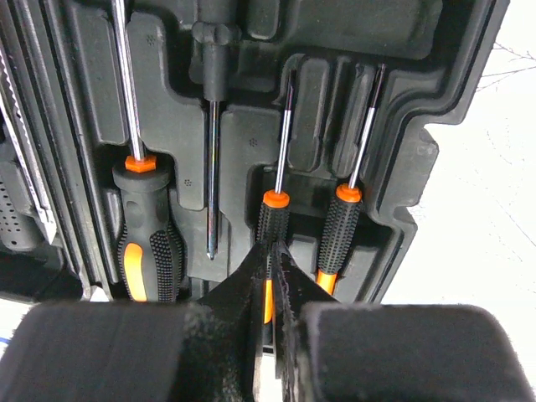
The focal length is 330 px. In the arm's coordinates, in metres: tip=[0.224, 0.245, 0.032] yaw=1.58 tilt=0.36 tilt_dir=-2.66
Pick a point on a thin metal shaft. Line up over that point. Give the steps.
Thin metal shaft: pixel (121, 29)
Spot straight below the gripper: (271, 239)
Gap right in the picture: about -0.053 m
Gap up in the picture: about 0.087 m
Picture right, in the arm's axes = (cos(yaw), sin(yaw)) = (cos(1.58), sin(1.58)) = (-0.009, 1.000)
Picture up, in the arm's axes = (-sin(yaw), cos(yaw)) = (-1.000, -0.009)
Move = gap right * picture right + gap up * picture up = -0.053 * (-0.009, 1.000) + 0.087 * (-1.000, -0.009) = (-0.087, -0.054) m
Goal = tip + move = (0.224, 0.245) + (-0.087, -0.054) = (0.137, 0.191) m
Length of the move = sqrt((-0.087)^2 + (-0.054)^2) = 0.102 m
Lined up before moving (within 0.02 m)? 0.102 >= 0.02, so no
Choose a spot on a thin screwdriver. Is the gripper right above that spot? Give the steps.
Thin screwdriver: pixel (343, 213)
Spot straight below the gripper: (271, 239)
Gap right in the picture: about 0.031 m
Gap up in the picture: about 0.019 m
Picture right, in the arm's axes = (cos(yaw), sin(yaw)) = (cos(1.58), sin(1.58)) = (-0.009, 1.000)
Picture up, in the arm's axes = (-sin(yaw), cos(yaw)) = (-1.000, -0.009)
Move = gap right * picture right + gap up * picture up = 0.031 * (-0.009, 1.000) + 0.019 * (-1.000, -0.009) = (-0.019, 0.031) m
Goal = tip + move = (0.224, 0.245) + (-0.019, 0.031) = (0.205, 0.276) m
Length of the move = sqrt((-0.019)^2 + 0.031^2) = 0.036 m
Lined up (within 0.02 m)? 0.036 >= 0.02, so no
